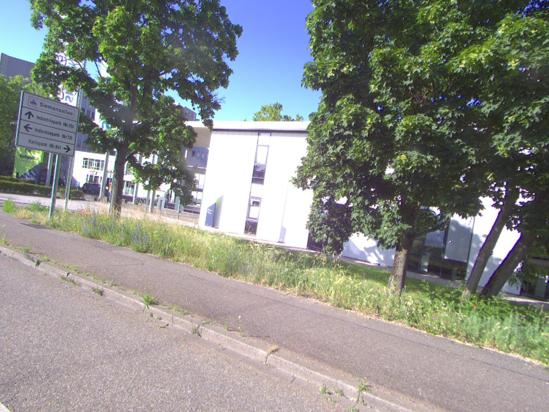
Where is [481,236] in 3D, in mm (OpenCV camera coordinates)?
(10930, 1571, 17820)

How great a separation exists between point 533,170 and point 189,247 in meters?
7.83

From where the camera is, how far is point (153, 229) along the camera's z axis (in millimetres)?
9591

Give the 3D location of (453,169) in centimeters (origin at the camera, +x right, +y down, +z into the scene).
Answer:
(300, -59, 569)

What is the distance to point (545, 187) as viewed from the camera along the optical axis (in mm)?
6393

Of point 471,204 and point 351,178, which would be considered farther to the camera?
point 351,178

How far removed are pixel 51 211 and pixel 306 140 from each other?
1646 centimetres

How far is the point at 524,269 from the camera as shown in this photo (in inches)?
349

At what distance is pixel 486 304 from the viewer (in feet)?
25.0

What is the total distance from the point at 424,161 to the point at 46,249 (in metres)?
7.92

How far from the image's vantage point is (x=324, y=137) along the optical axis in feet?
20.1

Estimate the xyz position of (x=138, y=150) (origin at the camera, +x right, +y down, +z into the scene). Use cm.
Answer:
(-626, -244, 1572)

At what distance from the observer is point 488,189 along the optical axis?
6079 mm

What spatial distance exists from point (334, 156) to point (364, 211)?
149cm

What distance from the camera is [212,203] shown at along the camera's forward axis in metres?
27.3

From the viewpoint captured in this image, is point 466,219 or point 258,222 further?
point 258,222

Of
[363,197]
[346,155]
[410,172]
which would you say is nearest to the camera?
[410,172]

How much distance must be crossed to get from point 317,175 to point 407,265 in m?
3.41

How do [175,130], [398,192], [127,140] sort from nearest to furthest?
[398,192]
[175,130]
[127,140]

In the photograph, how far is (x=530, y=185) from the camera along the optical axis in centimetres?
593

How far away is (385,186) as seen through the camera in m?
7.19

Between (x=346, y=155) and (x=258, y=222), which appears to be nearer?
(x=346, y=155)

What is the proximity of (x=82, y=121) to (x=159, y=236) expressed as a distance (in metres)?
8.76
